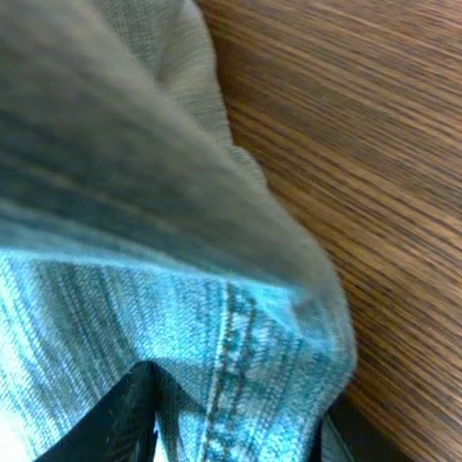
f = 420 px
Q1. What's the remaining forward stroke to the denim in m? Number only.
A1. 0.018

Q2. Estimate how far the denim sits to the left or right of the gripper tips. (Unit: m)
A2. 0.040 to the left

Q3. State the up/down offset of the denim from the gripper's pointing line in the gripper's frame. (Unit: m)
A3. 0.026 up

